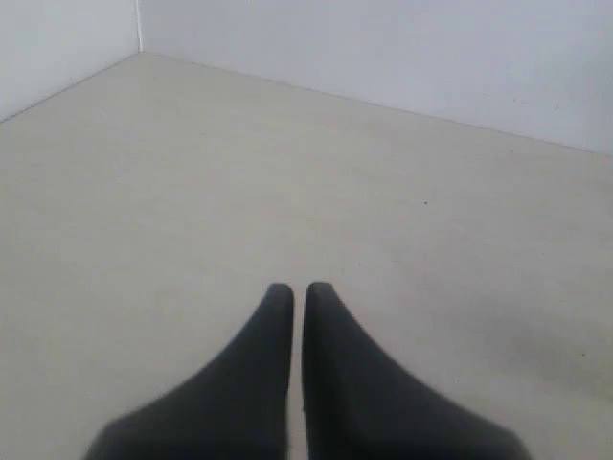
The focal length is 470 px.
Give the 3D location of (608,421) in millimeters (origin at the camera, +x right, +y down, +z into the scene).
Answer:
(193, 135, 302)

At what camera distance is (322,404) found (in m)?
0.073

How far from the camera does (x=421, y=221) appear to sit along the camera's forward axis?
1.493 feet

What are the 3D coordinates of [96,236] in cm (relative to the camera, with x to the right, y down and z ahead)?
(-16.9, 2.2, 38.6)

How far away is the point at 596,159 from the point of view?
1.998 ft

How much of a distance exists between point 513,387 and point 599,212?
0.285 m

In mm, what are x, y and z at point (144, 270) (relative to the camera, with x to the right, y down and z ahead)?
(-122, 47, 360)

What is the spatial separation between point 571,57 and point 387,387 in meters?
0.623

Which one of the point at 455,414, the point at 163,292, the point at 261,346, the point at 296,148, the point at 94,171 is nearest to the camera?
the point at 455,414

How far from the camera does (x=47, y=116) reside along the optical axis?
53.6cm

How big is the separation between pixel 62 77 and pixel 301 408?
506 millimetres

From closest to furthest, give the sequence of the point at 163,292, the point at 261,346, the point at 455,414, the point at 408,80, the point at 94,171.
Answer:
1. the point at 455,414
2. the point at 261,346
3. the point at 163,292
4. the point at 94,171
5. the point at 408,80

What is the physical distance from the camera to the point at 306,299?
10.5 cm

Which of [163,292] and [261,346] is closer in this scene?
[261,346]

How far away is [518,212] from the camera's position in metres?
0.487

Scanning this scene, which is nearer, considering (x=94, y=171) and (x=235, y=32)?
(x=94, y=171)

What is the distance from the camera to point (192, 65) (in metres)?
0.713

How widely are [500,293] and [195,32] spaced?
21.27 inches

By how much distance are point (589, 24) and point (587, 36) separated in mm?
14

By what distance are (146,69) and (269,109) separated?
0.665ft

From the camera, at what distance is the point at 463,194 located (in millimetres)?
504

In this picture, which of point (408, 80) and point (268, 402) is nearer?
point (268, 402)

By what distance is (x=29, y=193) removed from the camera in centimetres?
42.1
